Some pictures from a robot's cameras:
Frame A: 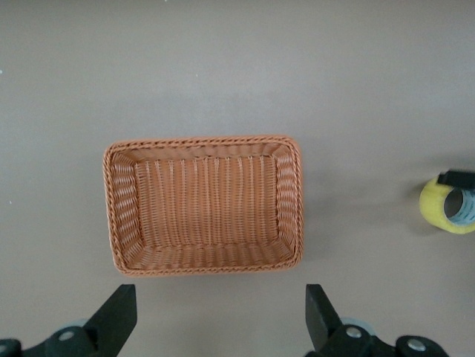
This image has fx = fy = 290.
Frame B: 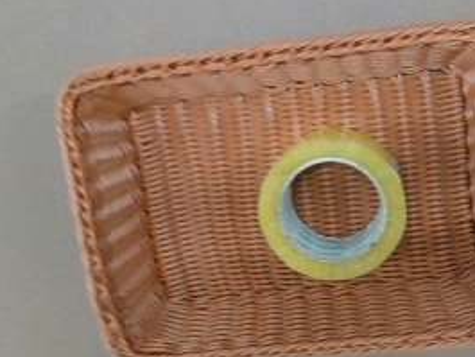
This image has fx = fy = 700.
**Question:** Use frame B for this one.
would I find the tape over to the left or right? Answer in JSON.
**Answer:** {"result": "right"}

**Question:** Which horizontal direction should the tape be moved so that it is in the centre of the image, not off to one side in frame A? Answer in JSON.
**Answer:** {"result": "left"}

